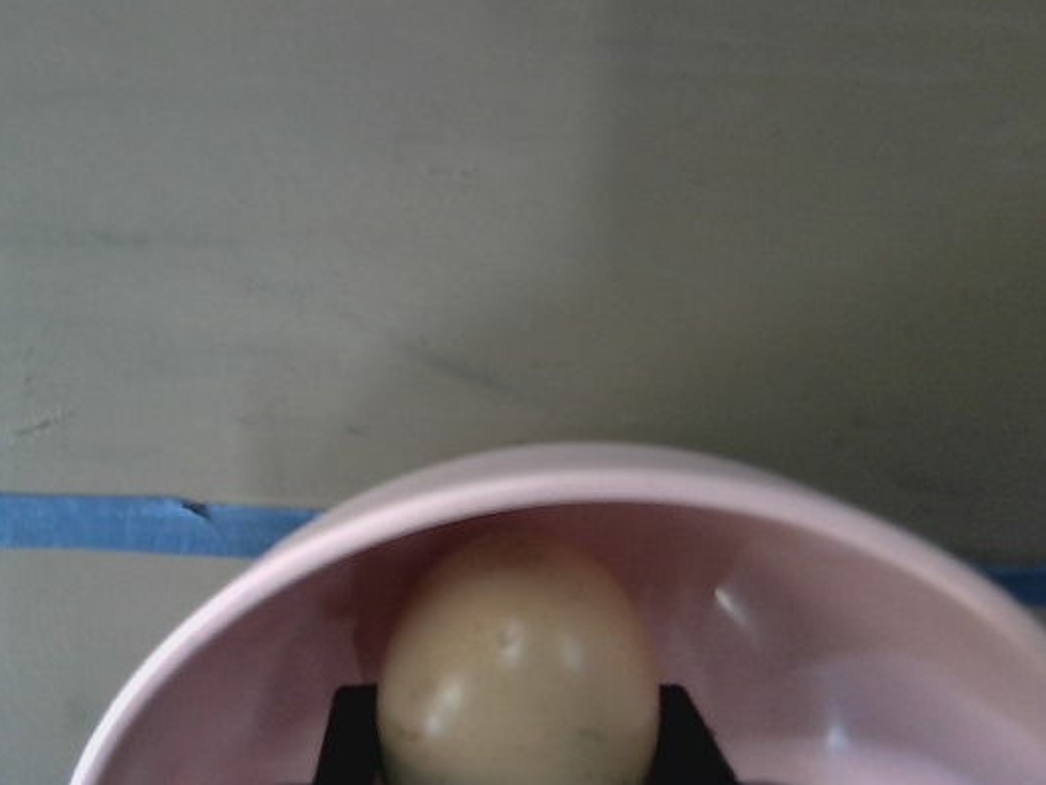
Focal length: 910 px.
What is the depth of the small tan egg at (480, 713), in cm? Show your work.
Actual size ≈ 3.9 cm
Endpoints: (378, 713), (657, 713)
Size in the image = 657 − 378 = 279 px
Distance from the camera = focal length × actual size / size in the image = 910 × 3.9 / 279 = 12.7 cm
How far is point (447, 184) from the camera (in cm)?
13.8
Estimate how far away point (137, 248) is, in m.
0.14
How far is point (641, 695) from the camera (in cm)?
12.7
